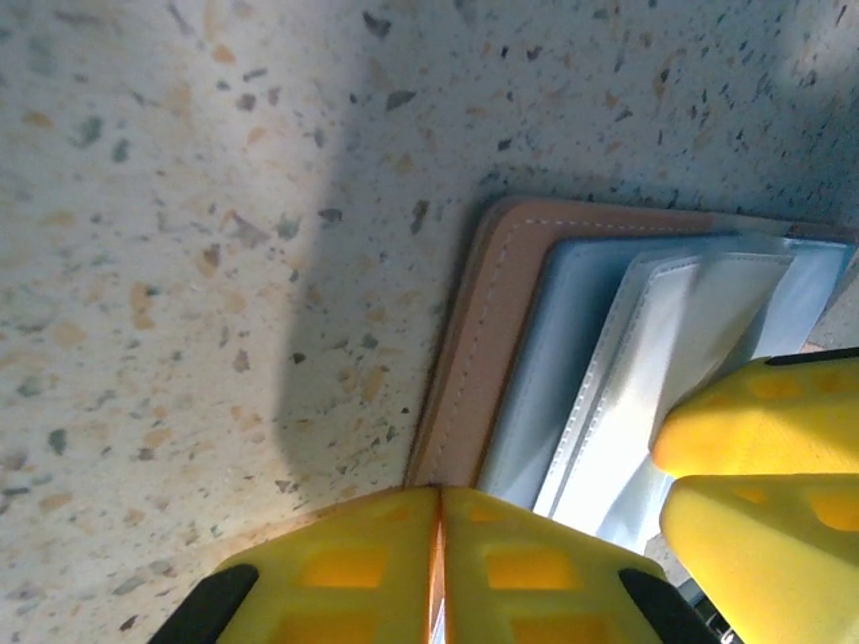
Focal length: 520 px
How far do I shift left or right to line up with the holder located at (470, 349)? In cm, please. Reply in plain English.
About 0.5 centimeters right.
